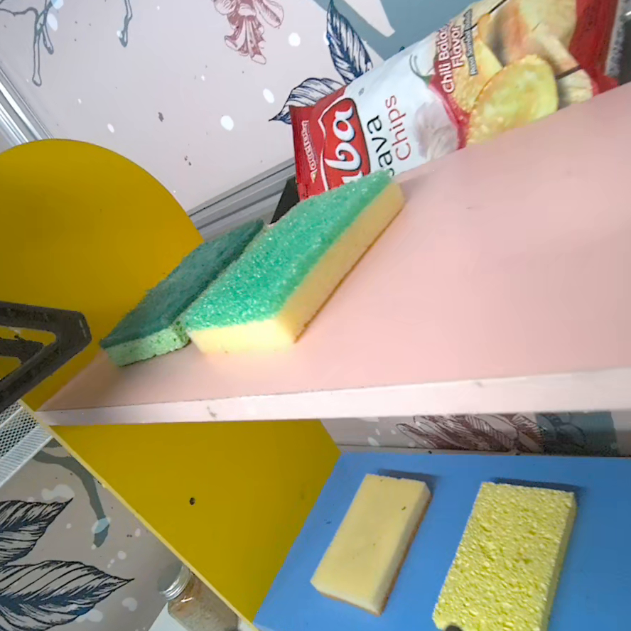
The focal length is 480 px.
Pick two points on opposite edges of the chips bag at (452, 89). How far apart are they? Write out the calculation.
Physical size ≈ 26.4 cm
Edges: (296, 167), (621, 7)
Apparent size = √((621 - 296)² + (167 - 7)²) = 362 px
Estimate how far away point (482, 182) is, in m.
0.23
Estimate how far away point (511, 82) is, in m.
0.30
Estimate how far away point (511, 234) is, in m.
0.18
